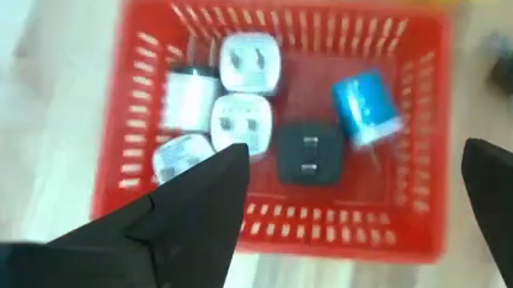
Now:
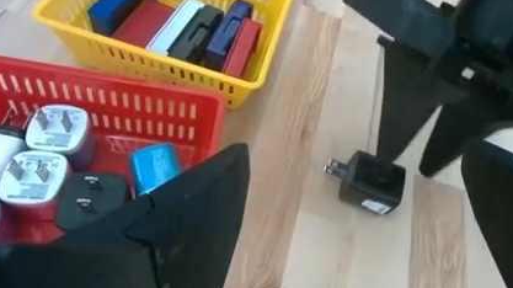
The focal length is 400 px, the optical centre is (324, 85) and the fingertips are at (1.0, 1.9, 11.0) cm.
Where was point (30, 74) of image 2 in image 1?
[205, 3]
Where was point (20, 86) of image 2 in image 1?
[197, 16]
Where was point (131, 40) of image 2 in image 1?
out of view
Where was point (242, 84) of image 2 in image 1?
out of view
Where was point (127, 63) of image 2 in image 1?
out of view
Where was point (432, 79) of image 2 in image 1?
out of view
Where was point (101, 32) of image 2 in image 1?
out of view
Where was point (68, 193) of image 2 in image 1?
[284, 148]
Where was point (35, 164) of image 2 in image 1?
[238, 110]
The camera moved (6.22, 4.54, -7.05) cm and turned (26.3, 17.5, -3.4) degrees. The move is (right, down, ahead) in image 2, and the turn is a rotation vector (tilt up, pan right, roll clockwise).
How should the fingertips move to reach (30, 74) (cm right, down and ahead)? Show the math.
In image 1: (205, 3)
Lens distortion: small
With the camera's turn undone = (205, 3) rotated by (-26.3, -17.5, 3.4) degrees = (50, 181)
Disparity in y = 181 − 74 = 107 px
Pixels from centre = 181 − 85 = 96 px
Depth = (focal length × move down − pixels from centre × move ahead) ÷ disparity = (400 × 4.54 − 96 × (-7.05)) ÷ 107 = (1816 − (-676.8)) ÷ 107 = 2492.8 ÷ 107 = 23.3 cm
Right of the camera ≈ -17.4 cm
Down from the camera ≈ -0.6 cm
From the fingertips = (right, down, depth) − fingertips = (-17.4, -0.6, 23.3) − (1.0, 1.9, 11.0) = (-18.4, -2.5, 12.3) cm
Would the fingertips close on that exact spot? no
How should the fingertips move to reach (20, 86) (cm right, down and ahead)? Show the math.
In image 1: (197, 16)
Lens distortion: small
With the camera's turn undone = (197, 16) rotated by (-26.3, -17.5, 3.4) degrees = (35, 196)
Disparity in y = 196 − 86 = 110 px
Pixels from centre = 196 − 85 = 111 px
Depth = (focal length × move down − pixels from centre × move ahead) ÷ disparity = (400 × 4.54 − 111 × (-7.05)) ÷ 110 = (1816 − (-782.55)) ÷ 110 = 2598.55 ÷ 110 = 23.6 cm
Right of the camera ≈ -18.2 cm
Down from the camera ≈ 0.1 cm
From the fingertips = (right, down, depth) − fingertips = (-18.2, 0.1, 23.6) − (1.0, 1.9, 11.0) = (-19.2, -1.8, 12.6) cm
Would the fingertips close on that exact spot? no
